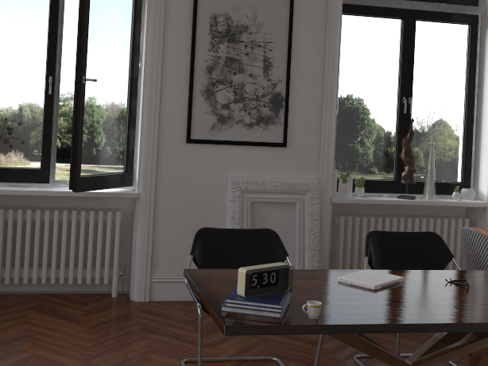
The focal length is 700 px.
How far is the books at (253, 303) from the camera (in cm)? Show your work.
Edges: (225, 300), (289, 303)
Actual span ≈ 29.6 cm
Span in pixels = √((289 - 225)² + (303 - 300)²) = 64 px
Depth = focal length · actual span / span in pixels = 700 · 29.6 / 64 = 323.8 cm
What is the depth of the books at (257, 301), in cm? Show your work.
Edges: (227, 297), (289, 299)
Actual span ≈ 28.7 cm
Span in pixels = √((289 - 227)² + (299 - 297)²) = 62 px
Depth = focal length · actual span / span in pixels = 700 · 28.7 / 62 = 324.0 cm
